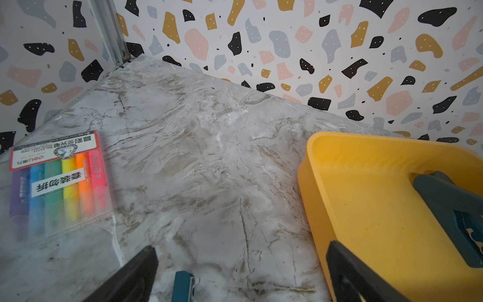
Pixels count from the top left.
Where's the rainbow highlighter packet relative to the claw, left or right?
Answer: Left
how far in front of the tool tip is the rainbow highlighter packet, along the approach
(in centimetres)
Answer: 9.4 centimetres
